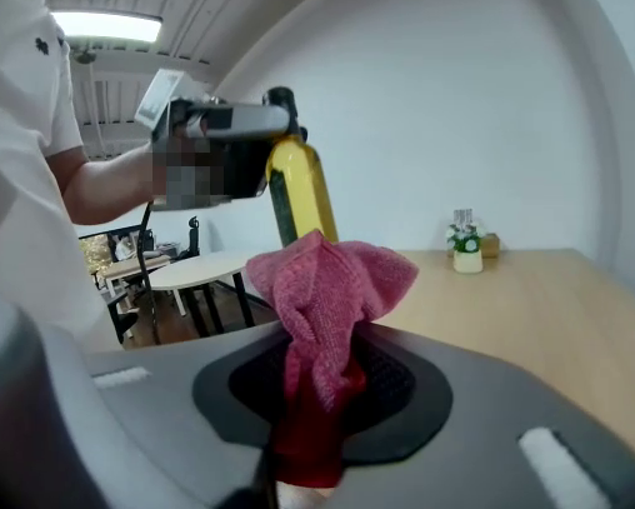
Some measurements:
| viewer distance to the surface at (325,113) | 40 in |
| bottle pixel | (303,193) |
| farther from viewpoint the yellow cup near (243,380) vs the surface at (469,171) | not in frame |
